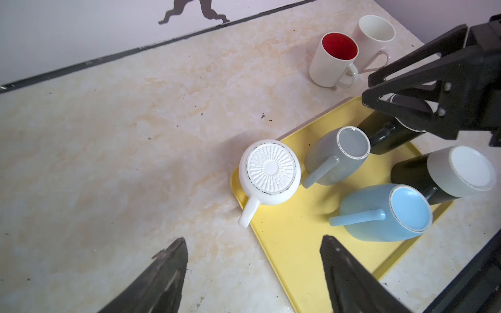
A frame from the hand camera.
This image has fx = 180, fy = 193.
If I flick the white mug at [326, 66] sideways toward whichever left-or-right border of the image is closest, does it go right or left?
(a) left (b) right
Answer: (b) right
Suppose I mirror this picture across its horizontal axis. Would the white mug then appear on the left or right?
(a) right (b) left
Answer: (a) right
